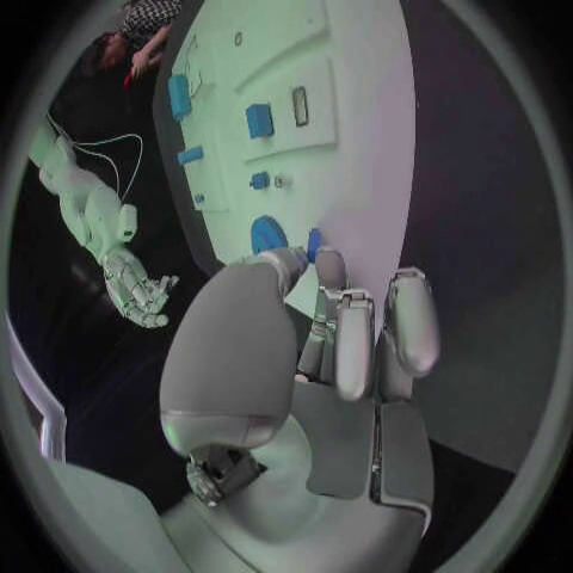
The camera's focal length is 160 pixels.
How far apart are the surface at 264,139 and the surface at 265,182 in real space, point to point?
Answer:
Around 3.6 cm
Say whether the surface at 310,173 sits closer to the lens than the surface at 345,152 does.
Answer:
No
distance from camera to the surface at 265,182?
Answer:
Around 15.3 cm
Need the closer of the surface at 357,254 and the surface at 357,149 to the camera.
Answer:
The surface at 357,149
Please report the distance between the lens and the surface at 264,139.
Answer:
Around 12.5 cm
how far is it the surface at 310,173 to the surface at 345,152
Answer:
Around 3.4 cm
